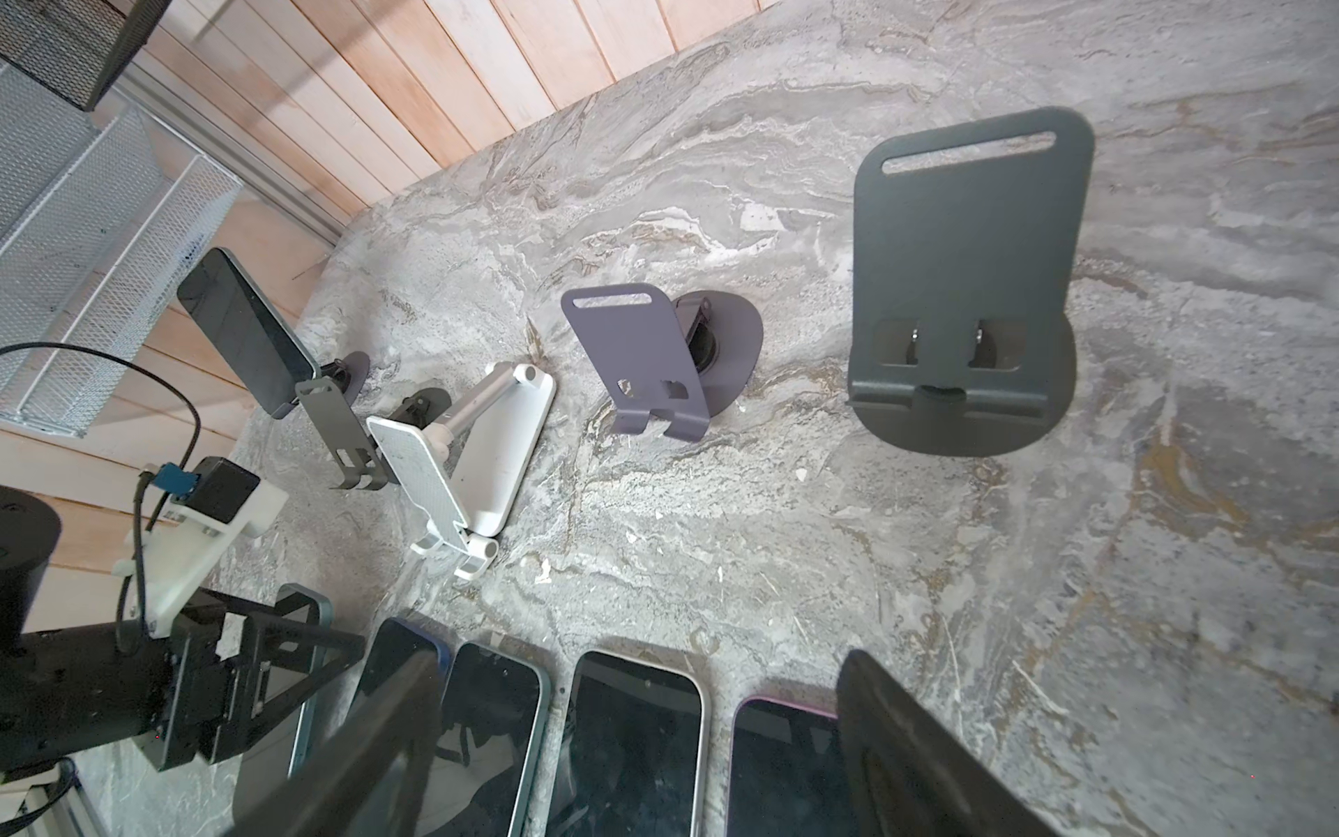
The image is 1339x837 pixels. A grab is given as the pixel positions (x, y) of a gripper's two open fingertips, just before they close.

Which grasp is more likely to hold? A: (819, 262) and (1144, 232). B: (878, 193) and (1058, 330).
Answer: A

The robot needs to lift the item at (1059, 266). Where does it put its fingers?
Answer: [[831, 260], [1122, 238]]

